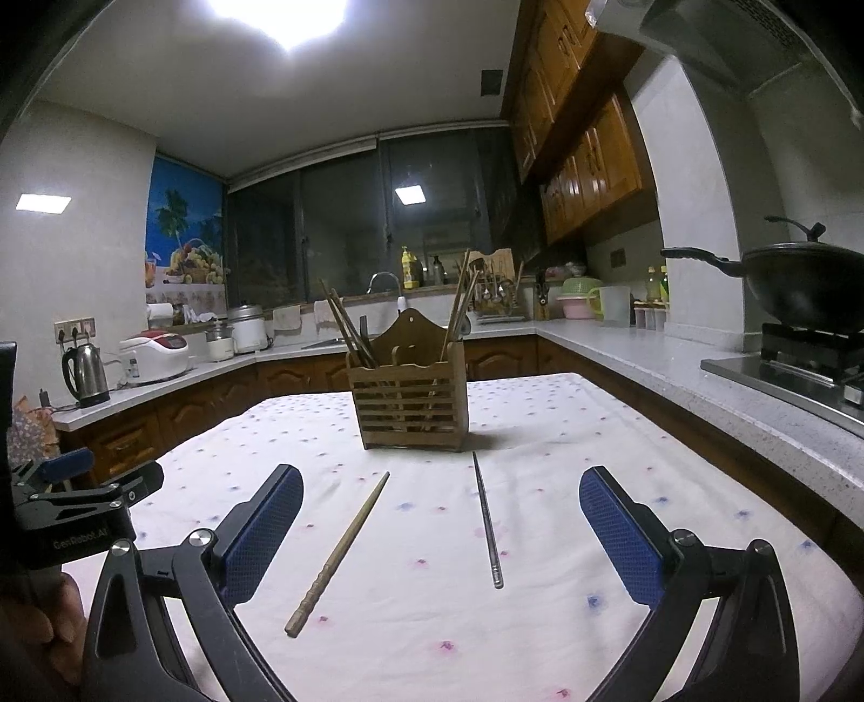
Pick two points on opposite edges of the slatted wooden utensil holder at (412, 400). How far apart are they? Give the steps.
Physical size ≈ 18.8 cm
Edge pixels: (402, 313), (411, 447)
Apparent size = √((411 − 402)² + (447 − 313)²) = 134 px
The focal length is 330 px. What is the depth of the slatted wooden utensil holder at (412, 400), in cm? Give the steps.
Distance from the camera = focal length × physical size / apparent size = 330 × 18.8 / 134 = 46.3 cm
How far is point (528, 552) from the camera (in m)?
0.217
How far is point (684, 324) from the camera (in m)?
0.744
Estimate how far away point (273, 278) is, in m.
2.235
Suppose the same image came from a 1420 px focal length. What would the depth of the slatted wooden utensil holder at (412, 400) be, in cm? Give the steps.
Distance from the camera = focal length × physical size / apparent size = 1420 × 18.8 / 134 = 199.2 cm
